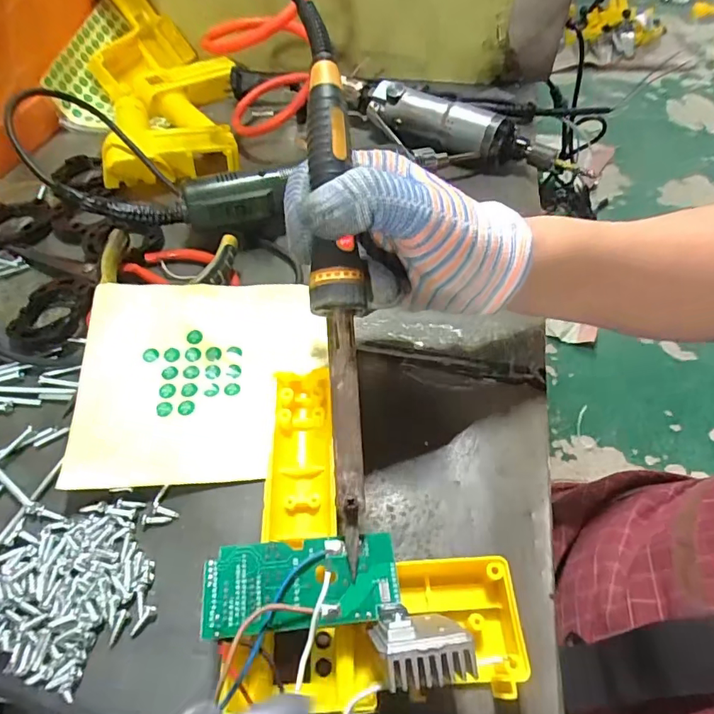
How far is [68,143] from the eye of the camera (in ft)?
1.686

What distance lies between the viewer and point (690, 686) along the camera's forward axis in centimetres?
22.4

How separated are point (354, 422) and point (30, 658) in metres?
0.171

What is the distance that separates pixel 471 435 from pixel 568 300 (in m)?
0.093

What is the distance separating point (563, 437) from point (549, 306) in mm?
985

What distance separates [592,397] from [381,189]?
44.32 inches

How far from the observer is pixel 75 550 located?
0.231 meters

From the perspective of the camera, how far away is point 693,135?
1.969 metres

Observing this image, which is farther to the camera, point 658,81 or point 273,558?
point 658,81

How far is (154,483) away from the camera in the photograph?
0.812ft

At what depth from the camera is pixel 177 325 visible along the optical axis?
0.299 metres

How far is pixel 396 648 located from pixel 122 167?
0.422 metres

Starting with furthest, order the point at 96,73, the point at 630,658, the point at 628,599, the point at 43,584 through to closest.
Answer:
the point at 96,73
the point at 628,599
the point at 630,658
the point at 43,584

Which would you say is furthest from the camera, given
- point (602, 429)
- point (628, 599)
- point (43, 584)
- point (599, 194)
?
point (599, 194)

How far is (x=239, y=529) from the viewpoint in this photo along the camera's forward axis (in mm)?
241

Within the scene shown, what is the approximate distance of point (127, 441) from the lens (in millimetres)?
259

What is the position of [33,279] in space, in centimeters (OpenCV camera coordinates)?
(-24.4, -5.9, 36.4)

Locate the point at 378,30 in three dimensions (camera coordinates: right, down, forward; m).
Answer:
(0.031, -0.459, 0.678)

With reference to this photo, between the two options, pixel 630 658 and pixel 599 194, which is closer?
pixel 630 658

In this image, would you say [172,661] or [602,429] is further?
[602,429]

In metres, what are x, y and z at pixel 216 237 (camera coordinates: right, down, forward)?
(-0.112, -0.095, 0.384)

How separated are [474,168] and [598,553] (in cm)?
32.7

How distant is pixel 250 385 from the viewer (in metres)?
0.282
